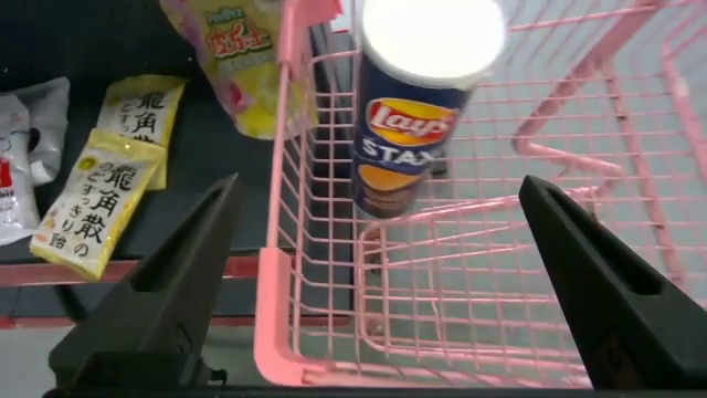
Q: Is the sign of range_to(the yellow packet at (82, 226)) minus range_to(the pale plastic lid) negative or positive?
[A] positive
[B] negative
A: [A]
Q: If this photo were printed on thin paper and held up to a light, would the pale plastic lid look to the right or left of the yellow packet at (82, 226) when seen from the back?
[A] right
[B] left
A: [B]
Q: If a ripple spread out evenly in all directions from the camera, which object would it pass second, the pale plastic lid or the yellow packet at (82, 226)?
[A] the pale plastic lid
[B] the yellow packet
A: [B]
Q: Packing a shelf left to right in the order shown in the photo, does the pale plastic lid go in after or before the yellow packet at (82, 226)?
[A] before
[B] after
A: [B]
Q: In a NumPy image array indexed as img[row, col] with row 0 at the top, is the row index of the yellow packet at (82, 226) larger than that of the pale plastic lid?
[A] no
[B] yes
A: [B]
